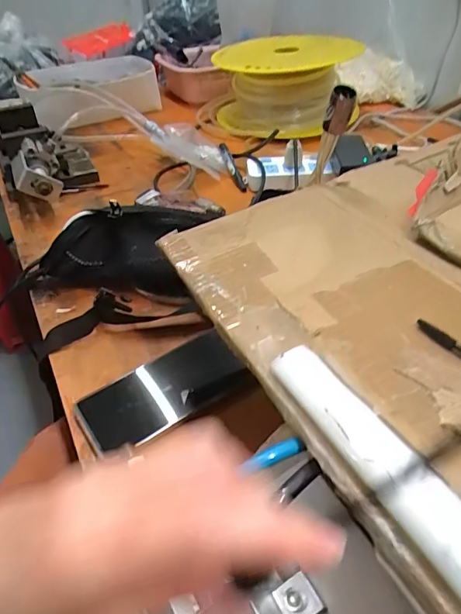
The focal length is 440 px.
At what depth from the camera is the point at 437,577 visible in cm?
16.3

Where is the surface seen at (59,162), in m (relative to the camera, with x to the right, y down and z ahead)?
(-0.292, -0.247, 0.749)

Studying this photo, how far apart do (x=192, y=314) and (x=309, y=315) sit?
0.219 metres

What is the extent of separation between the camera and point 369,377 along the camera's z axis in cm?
24.3

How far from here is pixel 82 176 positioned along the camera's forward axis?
76.8 centimetres

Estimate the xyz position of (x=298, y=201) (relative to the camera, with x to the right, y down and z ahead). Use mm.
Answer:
(62, -97, 400)

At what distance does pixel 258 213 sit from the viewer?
0.389 meters

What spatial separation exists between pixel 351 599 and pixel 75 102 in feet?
3.209

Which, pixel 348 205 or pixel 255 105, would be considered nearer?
pixel 348 205

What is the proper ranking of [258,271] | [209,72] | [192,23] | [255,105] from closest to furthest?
[258,271]
[255,105]
[209,72]
[192,23]

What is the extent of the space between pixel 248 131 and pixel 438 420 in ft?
2.530

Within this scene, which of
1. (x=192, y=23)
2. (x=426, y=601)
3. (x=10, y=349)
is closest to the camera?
(x=426, y=601)

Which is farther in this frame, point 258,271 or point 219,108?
point 219,108

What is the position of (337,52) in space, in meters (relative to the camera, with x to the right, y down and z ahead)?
(0.204, -0.484, 0.834)

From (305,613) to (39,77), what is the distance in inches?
53.44

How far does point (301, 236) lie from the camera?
0.352 metres

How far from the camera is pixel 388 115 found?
3.136 feet

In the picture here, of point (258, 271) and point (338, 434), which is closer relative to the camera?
point (338, 434)

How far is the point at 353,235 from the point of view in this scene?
0.348 metres

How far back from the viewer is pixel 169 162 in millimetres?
812

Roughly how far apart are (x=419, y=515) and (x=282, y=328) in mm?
126

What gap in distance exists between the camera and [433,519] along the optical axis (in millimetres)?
168

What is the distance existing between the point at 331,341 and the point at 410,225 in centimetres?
13.1
